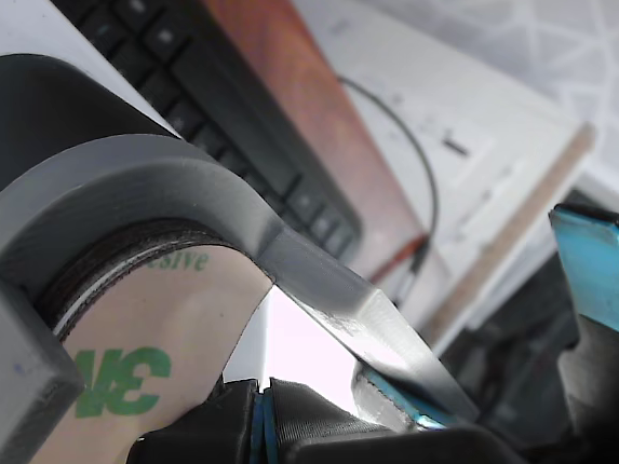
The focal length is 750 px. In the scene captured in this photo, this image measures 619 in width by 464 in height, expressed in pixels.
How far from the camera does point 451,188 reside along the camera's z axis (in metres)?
1.592

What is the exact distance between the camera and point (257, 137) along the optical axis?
1.955 ft

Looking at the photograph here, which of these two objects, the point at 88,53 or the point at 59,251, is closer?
the point at 59,251

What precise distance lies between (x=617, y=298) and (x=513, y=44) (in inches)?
78.36

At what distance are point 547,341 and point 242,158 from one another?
1644 mm

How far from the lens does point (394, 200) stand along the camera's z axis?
0.821m

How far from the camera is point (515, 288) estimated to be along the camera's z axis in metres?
2.081

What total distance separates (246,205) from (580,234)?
8.2cm

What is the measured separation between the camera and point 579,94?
1.956 m

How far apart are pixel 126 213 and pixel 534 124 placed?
1706mm

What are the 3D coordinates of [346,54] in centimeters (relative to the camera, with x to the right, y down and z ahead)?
(8.7, -43.1, 175.9)

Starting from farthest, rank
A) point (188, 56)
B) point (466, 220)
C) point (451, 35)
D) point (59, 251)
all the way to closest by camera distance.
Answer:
point (451, 35), point (466, 220), point (188, 56), point (59, 251)

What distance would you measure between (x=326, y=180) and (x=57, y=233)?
61.3 centimetres

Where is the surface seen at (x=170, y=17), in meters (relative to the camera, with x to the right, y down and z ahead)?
(-0.092, -0.141, 0.462)

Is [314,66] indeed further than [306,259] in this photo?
Yes

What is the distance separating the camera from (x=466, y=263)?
1.517 meters

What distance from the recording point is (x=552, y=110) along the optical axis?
1.716m

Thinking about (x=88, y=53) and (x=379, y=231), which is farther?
(x=379, y=231)

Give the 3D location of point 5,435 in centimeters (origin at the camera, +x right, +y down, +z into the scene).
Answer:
(-3.4, 2.2, 7.4)

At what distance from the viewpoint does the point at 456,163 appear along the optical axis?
5.319 feet

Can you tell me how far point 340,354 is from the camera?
15.0cm

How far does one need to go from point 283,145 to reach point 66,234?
1.766ft

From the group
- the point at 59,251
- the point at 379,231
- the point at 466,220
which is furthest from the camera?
the point at 466,220
